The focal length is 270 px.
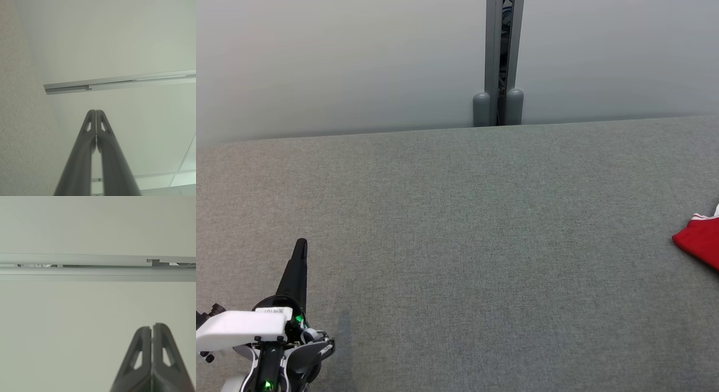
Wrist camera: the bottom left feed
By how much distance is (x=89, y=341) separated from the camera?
33.06 inches

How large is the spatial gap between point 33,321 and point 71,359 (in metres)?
0.165

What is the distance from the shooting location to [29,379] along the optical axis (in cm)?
92.1

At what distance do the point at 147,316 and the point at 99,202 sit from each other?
1.097 ft

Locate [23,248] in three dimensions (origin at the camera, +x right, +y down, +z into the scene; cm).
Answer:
(-19.3, -12.0, 77.5)

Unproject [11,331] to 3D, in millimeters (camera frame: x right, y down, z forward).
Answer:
(-257, 113, 869)

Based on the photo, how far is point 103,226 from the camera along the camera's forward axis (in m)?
0.714

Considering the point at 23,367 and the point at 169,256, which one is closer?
the point at 169,256

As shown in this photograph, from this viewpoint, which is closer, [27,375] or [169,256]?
[169,256]

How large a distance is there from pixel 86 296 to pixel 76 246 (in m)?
0.144

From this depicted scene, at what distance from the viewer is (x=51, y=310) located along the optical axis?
32.50 inches

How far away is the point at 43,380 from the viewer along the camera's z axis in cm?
91.3

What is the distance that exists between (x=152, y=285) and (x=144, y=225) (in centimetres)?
16.3

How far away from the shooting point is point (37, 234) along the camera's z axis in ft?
2.473

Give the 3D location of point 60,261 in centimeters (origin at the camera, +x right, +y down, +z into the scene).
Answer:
(-9.9, -8.8, 76.7)

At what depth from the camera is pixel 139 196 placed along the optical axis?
67.1cm

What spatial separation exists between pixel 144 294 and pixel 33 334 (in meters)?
0.363

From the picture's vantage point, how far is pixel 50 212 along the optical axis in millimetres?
726

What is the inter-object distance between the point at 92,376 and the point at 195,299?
0.418 metres

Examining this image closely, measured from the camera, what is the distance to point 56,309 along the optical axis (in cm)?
82.3
